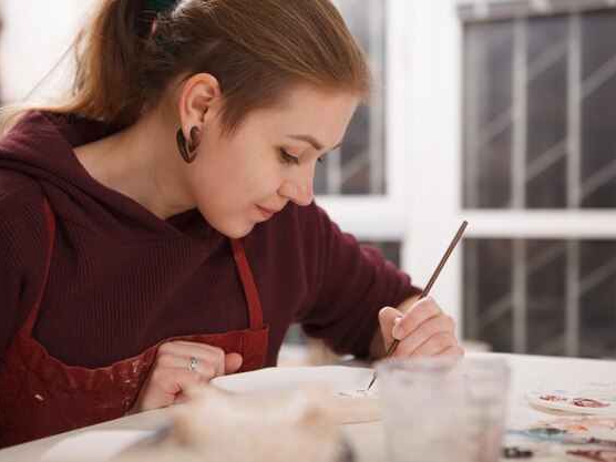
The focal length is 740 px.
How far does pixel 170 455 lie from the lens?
0.56m

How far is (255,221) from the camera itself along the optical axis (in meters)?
1.13

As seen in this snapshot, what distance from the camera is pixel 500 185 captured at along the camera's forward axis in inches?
119

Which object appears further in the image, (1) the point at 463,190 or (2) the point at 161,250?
(1) the point at 463,190

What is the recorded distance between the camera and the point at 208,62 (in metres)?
1.08

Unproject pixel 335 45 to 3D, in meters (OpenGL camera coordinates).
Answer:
(0.04, 0.27, -1.09)

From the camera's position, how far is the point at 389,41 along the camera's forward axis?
10.4ft

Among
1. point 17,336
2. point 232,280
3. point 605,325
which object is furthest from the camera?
point 605,325

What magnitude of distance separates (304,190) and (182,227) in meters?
0.25

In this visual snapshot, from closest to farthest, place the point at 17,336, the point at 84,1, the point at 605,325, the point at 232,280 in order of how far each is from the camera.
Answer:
the point at 17,336 → the point at 232,280 → the point at 605,325 → the point at 84,1

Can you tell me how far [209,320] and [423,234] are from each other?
79.9 inches

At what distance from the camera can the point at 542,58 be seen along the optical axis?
2957mm

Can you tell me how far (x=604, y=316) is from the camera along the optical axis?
293cm

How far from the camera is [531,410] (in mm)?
841

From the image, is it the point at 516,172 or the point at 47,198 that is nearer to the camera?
the point at 47,198

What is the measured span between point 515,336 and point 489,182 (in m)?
0.65

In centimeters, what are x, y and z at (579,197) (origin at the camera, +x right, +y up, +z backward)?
(107, 13, -291)

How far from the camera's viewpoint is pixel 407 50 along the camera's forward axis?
3123mm

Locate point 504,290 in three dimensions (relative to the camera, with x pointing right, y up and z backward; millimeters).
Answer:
(818, -249, -3072)

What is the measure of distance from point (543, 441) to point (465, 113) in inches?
99.1

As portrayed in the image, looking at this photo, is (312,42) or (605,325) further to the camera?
(605,325)

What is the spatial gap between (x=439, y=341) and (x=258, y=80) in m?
0.45

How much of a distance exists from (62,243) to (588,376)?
2.53ft
